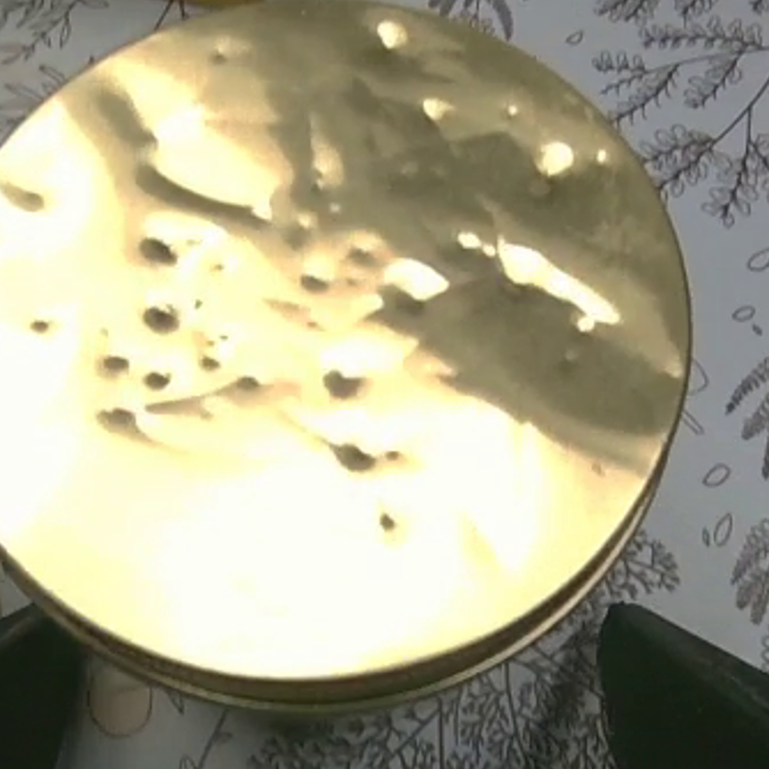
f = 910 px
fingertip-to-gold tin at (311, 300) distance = 6.7 centimetres.
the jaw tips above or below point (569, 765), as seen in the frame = Above.
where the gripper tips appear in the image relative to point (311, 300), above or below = Below.
